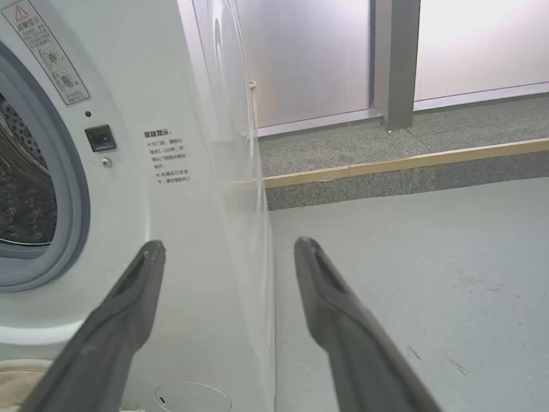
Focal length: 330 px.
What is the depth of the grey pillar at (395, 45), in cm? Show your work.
Physical span ≈ 12.7 cm
Edges: (371, 45), (417, 46)
Span in pixels = sqrt((417 - 371)^2 + (46 - 45)^2) = 46 px
Distance from the camera = focal length * physical span / span in pixels = 330 * 12.7 / 46 = 91.1 cm
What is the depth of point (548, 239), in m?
0.736
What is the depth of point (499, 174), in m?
0.937
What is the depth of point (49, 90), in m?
0.270
